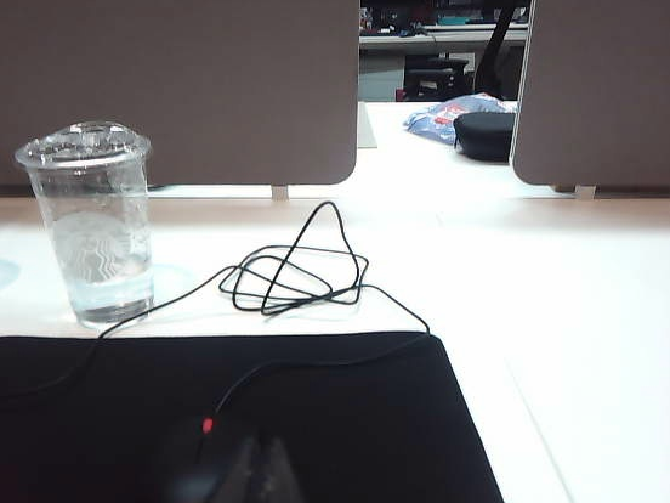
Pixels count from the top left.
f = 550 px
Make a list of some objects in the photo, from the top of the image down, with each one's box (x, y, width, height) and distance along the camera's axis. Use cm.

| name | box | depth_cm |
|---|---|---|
| black office chair | [404, 56, 67, 46] | 345.1 |
| plastic bag | [403, 94, 114, 51] | 109.1 |
| black case | [454, 112, 62, 51] | 90.2 |
| clear plastic cup | [16, 121, 137, 206] | 39.9 |

